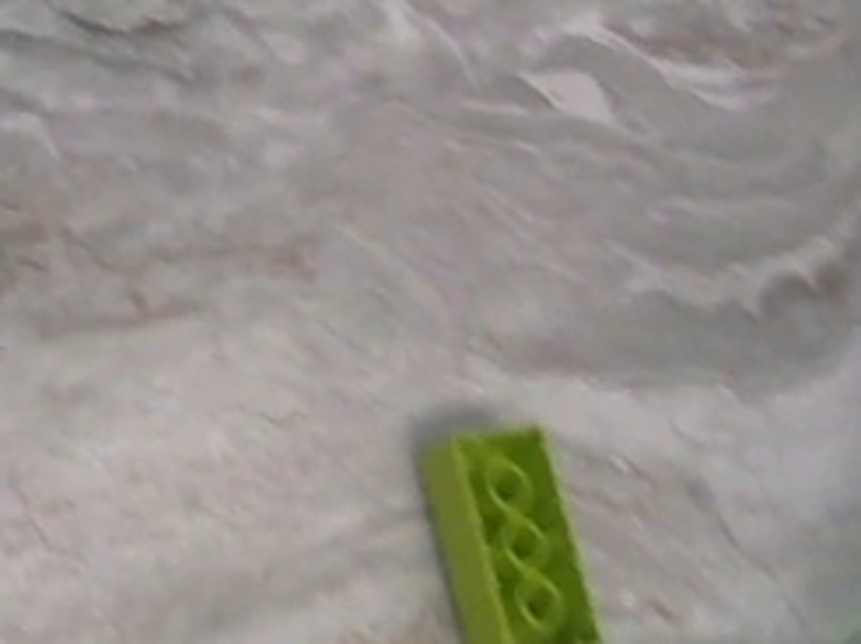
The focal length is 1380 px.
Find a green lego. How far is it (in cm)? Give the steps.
Location: (509, 544)
Edge pixels: (443, 563), (571, 527)
Span in pixels = √((571 - 443)² + (563 - 527)²) = 133 px
Physical span ≈ 3.7 cm
Depth = focal length × physical span / span in pixels = 1380 × 3.7 / 133 = 38.4 cm
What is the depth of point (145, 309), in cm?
37.7
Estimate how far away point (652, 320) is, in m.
0.453
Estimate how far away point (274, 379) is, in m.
0.386
